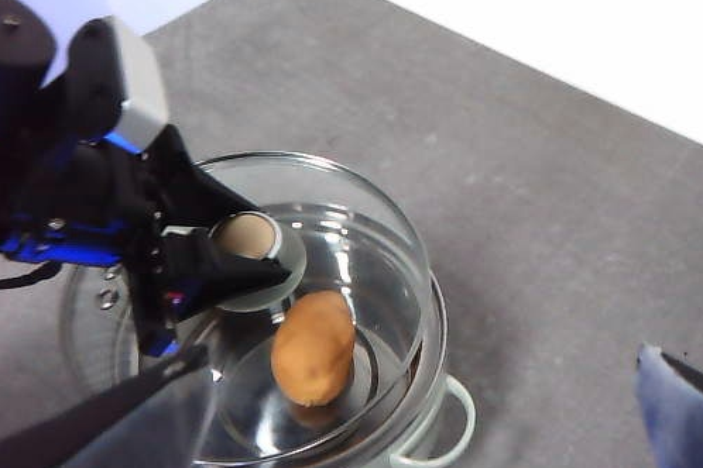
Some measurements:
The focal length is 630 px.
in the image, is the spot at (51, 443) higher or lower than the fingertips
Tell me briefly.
In the image, the spot at (51, 443) appears lower than the fingertips.

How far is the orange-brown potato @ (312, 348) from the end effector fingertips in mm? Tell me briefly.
Approximately 365 mm.

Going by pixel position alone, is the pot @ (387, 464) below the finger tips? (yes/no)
Yes.

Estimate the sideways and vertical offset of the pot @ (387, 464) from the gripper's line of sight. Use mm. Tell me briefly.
You'd go 26 mm left and 222 mm down.

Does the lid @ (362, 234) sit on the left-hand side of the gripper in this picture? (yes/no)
yes

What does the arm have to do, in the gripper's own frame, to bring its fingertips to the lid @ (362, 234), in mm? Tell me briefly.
It's 52 mm left, 111 mm down and 365 mm forward.

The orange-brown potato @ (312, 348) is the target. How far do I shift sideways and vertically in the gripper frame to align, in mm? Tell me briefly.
Move 86 mm left and 181 mm down.

